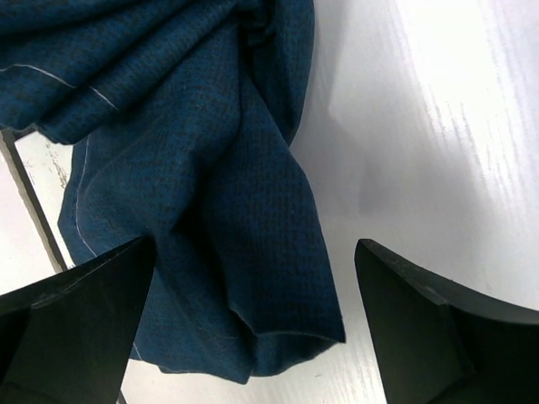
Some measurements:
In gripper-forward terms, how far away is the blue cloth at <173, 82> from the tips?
0.022 m.
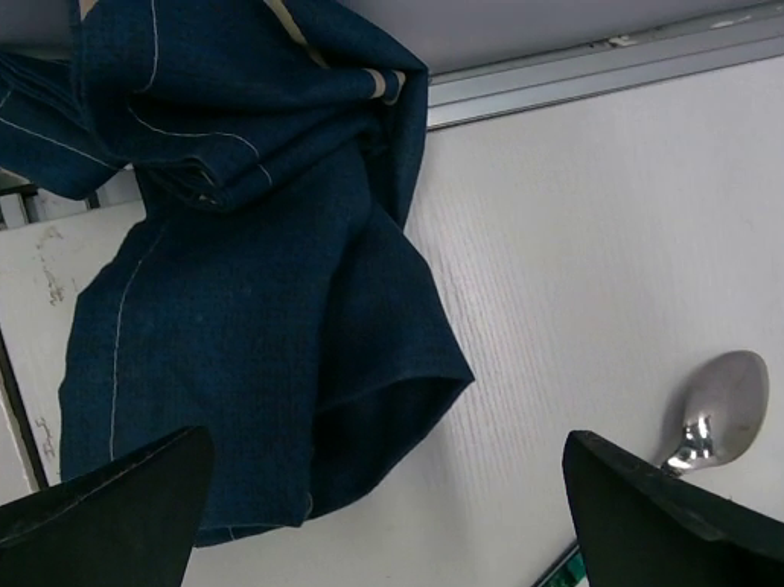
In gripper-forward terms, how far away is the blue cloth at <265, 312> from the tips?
0.055 m.
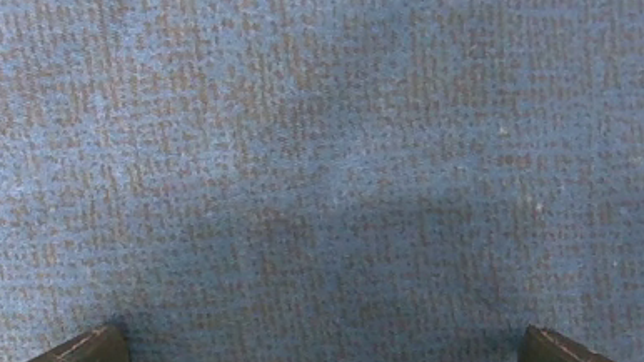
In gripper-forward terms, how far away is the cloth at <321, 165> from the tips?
0.026 m.
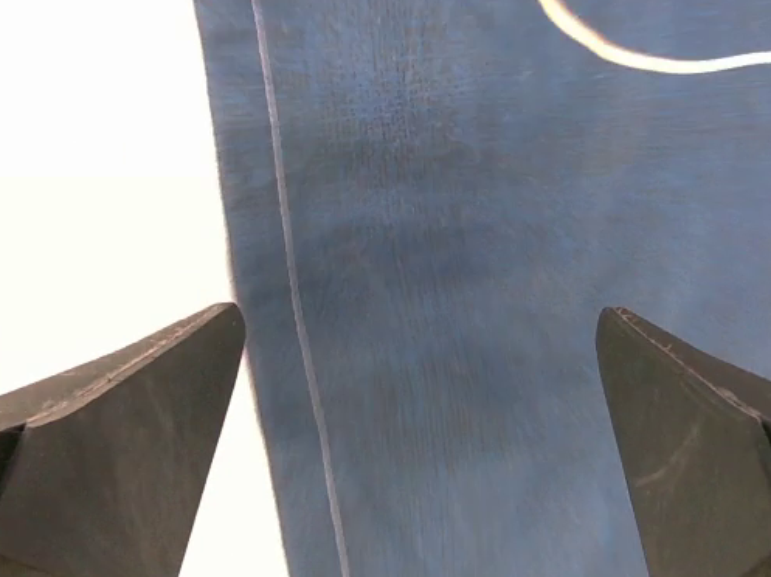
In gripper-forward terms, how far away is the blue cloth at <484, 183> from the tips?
0.082 m.
